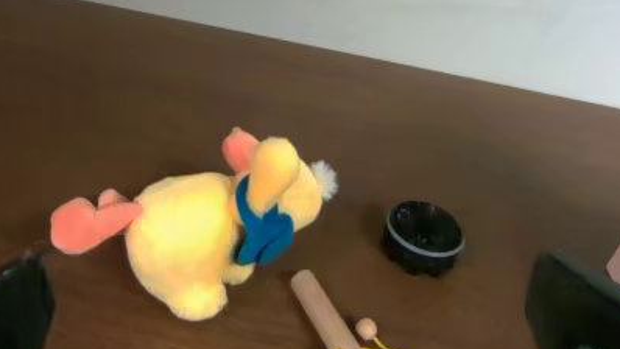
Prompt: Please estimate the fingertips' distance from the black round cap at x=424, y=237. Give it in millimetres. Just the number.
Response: 269

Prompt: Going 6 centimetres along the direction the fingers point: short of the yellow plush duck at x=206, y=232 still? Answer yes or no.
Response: Yes.

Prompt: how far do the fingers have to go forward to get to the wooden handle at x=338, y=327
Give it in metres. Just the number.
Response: 0.120

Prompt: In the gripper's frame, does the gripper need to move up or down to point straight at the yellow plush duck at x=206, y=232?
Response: down

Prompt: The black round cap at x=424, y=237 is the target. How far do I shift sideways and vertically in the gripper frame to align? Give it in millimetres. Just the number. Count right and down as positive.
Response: [89, 161]

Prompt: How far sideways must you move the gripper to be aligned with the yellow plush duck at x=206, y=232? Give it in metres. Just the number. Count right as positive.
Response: -0.045

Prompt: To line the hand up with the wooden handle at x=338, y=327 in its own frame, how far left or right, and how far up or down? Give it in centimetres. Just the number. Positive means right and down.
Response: [2.5, 15.7]

